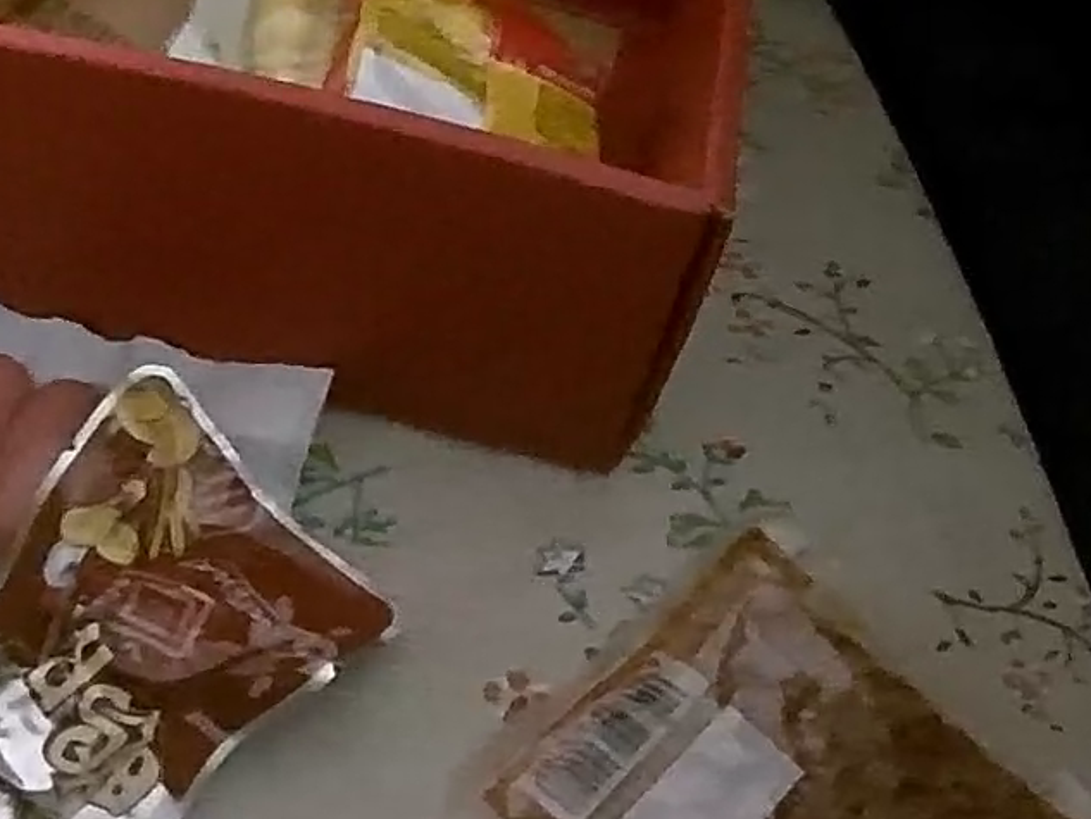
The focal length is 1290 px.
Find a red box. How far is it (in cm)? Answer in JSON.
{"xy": [495, 292], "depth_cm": 20.8}
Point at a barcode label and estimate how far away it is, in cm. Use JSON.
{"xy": [592, 750], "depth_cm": 20.6}
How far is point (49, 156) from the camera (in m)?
0.20
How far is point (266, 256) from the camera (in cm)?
20.8
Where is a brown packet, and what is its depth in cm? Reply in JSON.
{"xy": [735, 775], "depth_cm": 20.6}
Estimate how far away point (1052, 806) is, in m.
0.22
